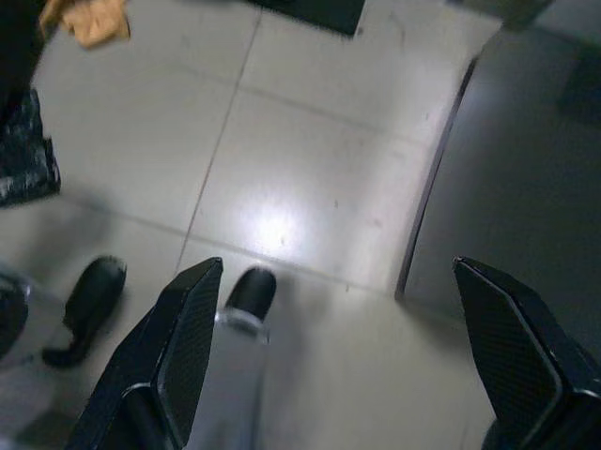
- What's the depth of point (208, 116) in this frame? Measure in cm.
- Approx. 69 cm
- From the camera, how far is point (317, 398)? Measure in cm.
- Approx. 64 cm
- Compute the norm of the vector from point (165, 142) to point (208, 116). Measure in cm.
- Approx. 9 cm
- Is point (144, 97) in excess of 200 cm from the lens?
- No
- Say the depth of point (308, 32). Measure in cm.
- Approx. 73 cm
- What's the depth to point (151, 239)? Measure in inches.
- Approx. 26 in
